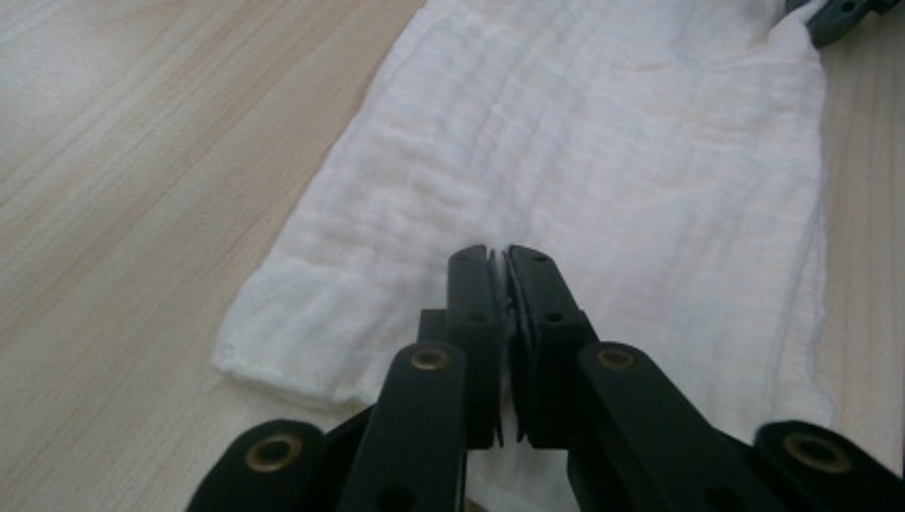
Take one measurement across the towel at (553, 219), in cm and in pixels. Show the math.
Physical span ≈ 15.0 cm
Endpoints: (291, 219), (822, 219)
Span in the image = 822 − 291 = 531 px
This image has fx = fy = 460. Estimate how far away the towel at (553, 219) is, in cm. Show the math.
Distance from the camera = focal length × physical span / span in the image = 460 × 15.0 / 531 = 13.0 cm
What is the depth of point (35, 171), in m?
0.119
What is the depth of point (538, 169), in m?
0.133
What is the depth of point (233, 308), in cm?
10.9
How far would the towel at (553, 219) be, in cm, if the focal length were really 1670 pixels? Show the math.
Distance from the camera = focal length × physical span / span in the image = 1670 × 15.0 / 531 = 47.2 cm
